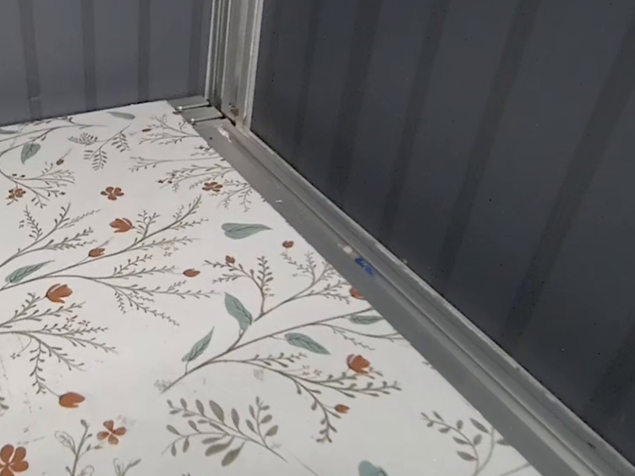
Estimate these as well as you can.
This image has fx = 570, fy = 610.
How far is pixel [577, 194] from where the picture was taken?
36.0 centimeters.
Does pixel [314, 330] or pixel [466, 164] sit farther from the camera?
Pixel [466, 164].
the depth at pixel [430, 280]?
44.7 centimeters.
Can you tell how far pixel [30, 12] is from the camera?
46.1 centimeters.
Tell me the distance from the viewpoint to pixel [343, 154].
50.4 centimeters.
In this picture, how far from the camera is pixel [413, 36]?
42.4 centimeters.
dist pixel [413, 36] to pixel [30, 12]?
32.0 centimeters.
